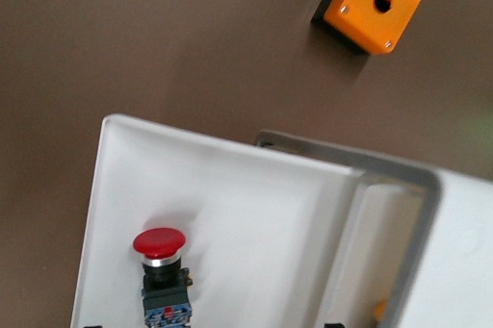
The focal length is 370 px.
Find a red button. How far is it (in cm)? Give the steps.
Pixel: (158, 242)
Edge pixels: (133, 243), (185, 243)
Apparent size = 185 − 133 = 52 px
Real size ≈ 3.8 cm
Depth = focal length × real size ÷ apparent size = 370 × 3.8 ÷ 52 = 27.0 cm
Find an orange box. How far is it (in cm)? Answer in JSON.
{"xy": [375, 2], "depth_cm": 38.3}
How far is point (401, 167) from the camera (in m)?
0.212
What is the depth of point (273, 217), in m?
0.313
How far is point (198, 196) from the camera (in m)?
0.289
